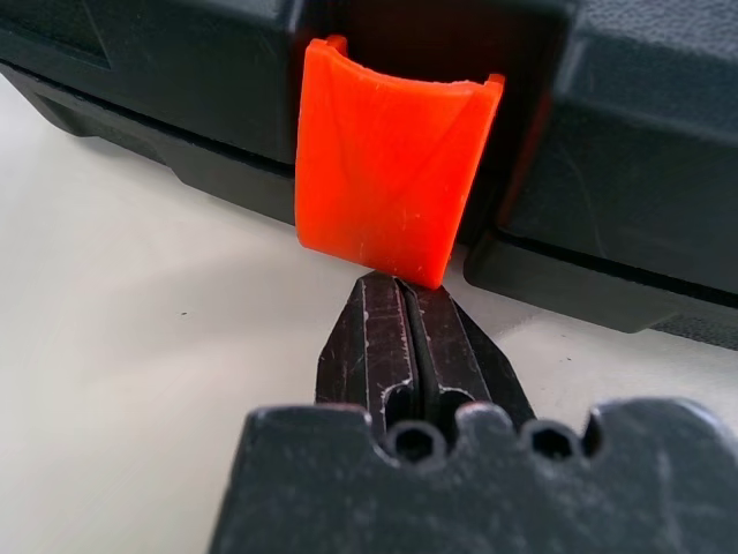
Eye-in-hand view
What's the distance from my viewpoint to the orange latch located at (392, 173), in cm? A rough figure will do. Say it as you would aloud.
seven centimetres
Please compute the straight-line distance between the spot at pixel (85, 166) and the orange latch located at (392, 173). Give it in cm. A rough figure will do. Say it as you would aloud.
ten centimetres
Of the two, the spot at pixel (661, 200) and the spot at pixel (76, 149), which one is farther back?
the spot at pixel (76, 149)
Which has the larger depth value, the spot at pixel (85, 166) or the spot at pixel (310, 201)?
the spot at pixel (85, 166)
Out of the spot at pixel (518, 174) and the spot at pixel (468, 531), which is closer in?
the spot at pixel (468, 531)
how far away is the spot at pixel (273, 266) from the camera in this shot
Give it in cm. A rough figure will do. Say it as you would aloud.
eleven centimetres
